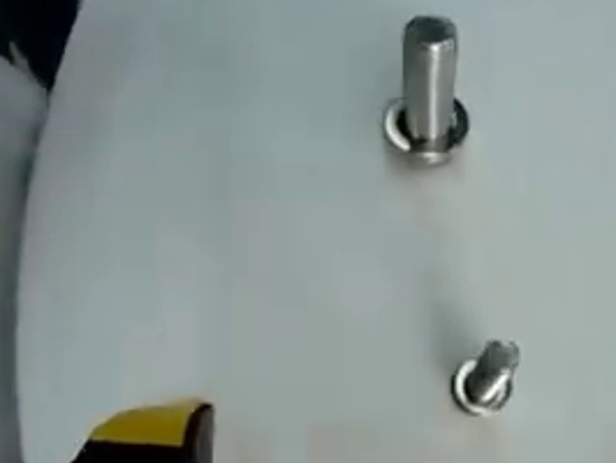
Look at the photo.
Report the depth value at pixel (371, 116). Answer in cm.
About 22.6 centimeters from the camera.
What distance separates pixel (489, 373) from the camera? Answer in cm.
12.6 centimeters or so.
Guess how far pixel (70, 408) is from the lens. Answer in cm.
Around 19.0 centimeters.
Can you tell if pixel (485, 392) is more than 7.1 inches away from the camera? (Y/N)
N.
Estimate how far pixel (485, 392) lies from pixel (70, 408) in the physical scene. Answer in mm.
Somewhere around 171 millimeters.
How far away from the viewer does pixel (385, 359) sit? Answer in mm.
About 173 millimeters from the camera.
